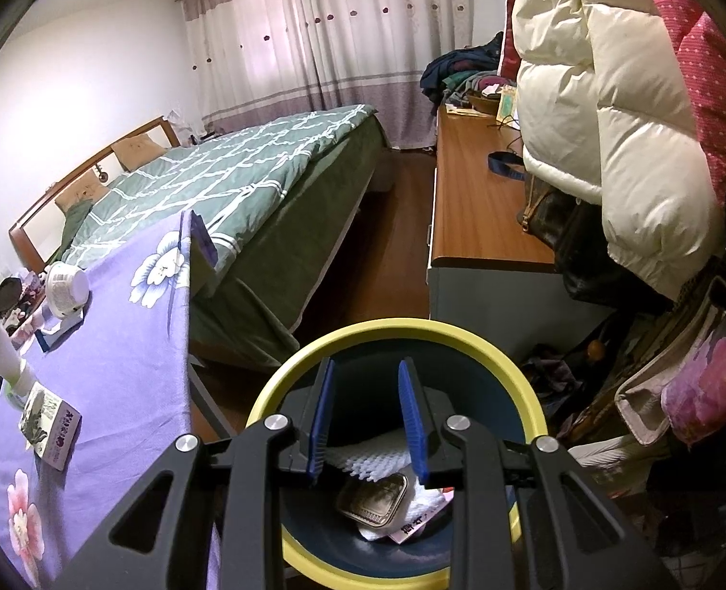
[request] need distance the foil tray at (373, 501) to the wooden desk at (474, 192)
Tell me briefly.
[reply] About 68.1 centimetres, straight-line.
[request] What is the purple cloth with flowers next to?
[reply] The bed with the green cover
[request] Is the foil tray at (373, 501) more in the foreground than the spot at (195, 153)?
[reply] yes
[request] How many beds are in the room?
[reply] One bed
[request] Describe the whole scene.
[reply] This is a bedroom seen from above a round bin with a yellow rim, with dark gripper fingers reaching over it. A bed with a green and white cover stands on the left behind a purple flowered cloth, and patterned curtains hang at the back. On the right are a wooden-topped piece of furniture, a puffy cream jacket and some bags.
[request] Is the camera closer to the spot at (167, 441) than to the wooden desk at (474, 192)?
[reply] yes
